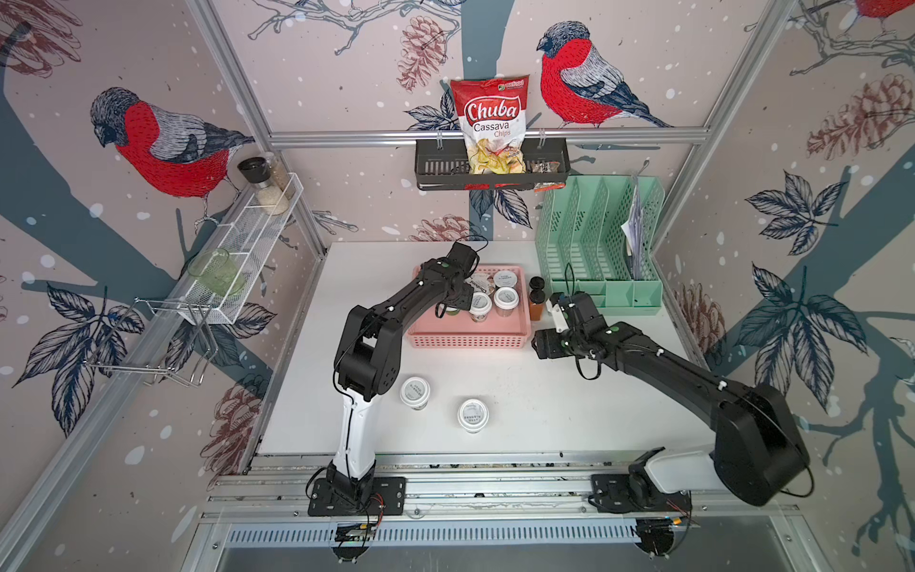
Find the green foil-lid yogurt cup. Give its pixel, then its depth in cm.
(503, 279), 106.3 cm
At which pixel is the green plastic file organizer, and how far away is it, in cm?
(592, 234), 114.1 cm
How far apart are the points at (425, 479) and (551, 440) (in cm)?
31.0
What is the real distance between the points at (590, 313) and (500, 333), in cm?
37.6
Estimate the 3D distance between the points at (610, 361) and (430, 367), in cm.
49.4
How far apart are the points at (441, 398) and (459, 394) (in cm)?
4.6
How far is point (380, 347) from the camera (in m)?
0.543
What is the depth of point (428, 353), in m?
0.962
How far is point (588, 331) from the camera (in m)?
0.671
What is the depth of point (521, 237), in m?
1.259
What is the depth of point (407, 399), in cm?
81.6
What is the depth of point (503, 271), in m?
1.077
